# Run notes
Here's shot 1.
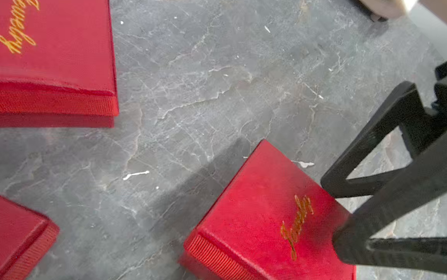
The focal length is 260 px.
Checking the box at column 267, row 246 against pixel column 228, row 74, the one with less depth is the box at column 267, row 246.
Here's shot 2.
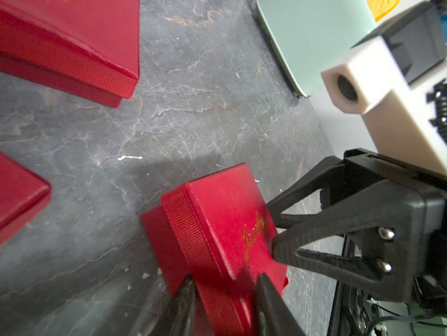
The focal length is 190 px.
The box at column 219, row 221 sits 9 cm from the camera.
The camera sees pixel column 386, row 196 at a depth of 10 cm.
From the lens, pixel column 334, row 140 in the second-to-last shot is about 24 cm away.
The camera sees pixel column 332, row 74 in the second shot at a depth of 11 cm.
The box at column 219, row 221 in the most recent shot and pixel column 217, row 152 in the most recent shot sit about 10 cm from each other.
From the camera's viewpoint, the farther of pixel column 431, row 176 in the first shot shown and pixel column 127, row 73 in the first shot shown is pixel column 127, row 73 in the first shot shown.
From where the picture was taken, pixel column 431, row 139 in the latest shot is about 10 cm away.
